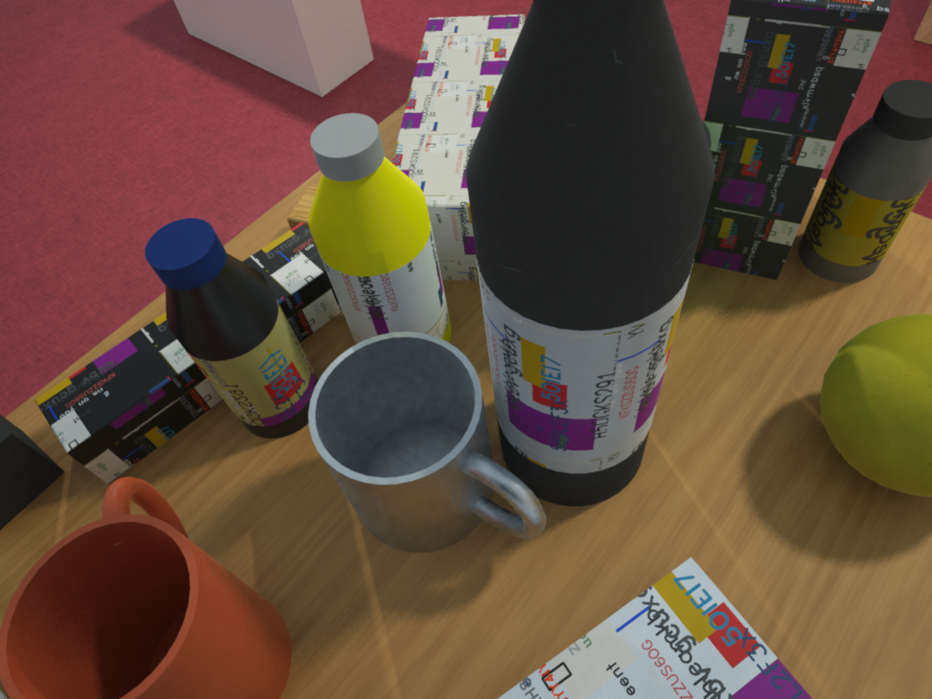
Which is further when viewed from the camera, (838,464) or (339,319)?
(339,319)

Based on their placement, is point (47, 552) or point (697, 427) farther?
point (697, 427)

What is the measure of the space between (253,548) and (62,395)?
134 millimetres

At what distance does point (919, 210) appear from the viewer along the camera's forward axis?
129.7 centimetres

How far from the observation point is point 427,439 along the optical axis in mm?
366

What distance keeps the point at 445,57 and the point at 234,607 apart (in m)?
0.370

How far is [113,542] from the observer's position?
260 millimetres

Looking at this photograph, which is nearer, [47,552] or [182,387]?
[47,552]

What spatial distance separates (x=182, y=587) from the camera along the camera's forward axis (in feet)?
1.016

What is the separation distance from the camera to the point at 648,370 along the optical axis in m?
0.251

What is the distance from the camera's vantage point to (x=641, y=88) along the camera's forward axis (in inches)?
6.57

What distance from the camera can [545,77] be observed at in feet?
0.555

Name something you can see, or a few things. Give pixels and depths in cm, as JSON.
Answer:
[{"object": "bottle", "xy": [871, 186], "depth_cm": 34.6}, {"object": "box", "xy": [162, 376], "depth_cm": 36.3}]

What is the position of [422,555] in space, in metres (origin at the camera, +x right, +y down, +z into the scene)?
(-0.021, 0.102, 0.334)

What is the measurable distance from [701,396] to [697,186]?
202 mm

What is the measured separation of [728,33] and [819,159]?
3.20 inches

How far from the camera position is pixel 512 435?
310 mm

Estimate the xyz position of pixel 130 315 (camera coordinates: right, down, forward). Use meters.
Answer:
(-0.669, -0.067, 1.348)
